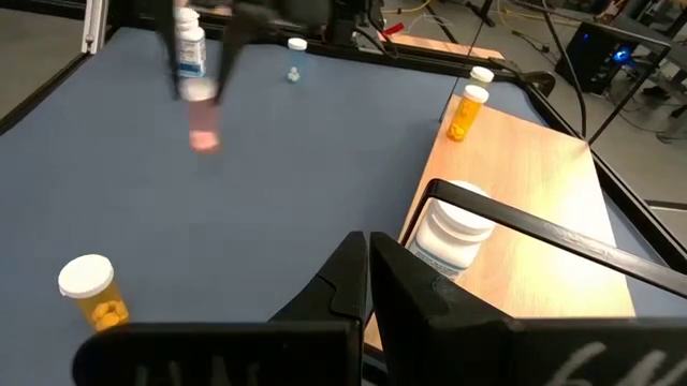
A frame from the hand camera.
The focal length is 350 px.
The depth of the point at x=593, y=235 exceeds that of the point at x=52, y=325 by 9.3 centimeters.
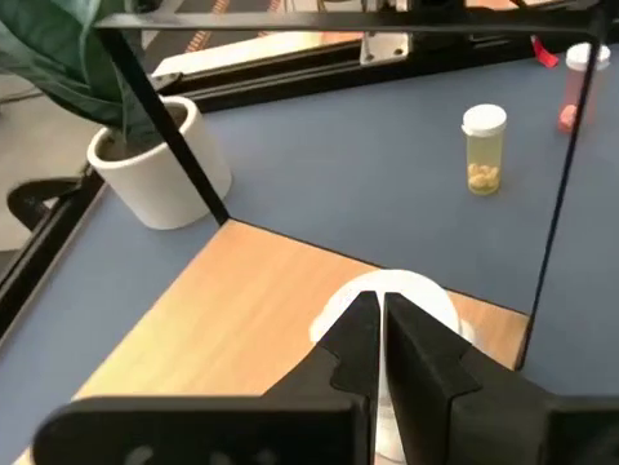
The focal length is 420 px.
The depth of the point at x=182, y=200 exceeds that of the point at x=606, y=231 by 10.9 centimeters.
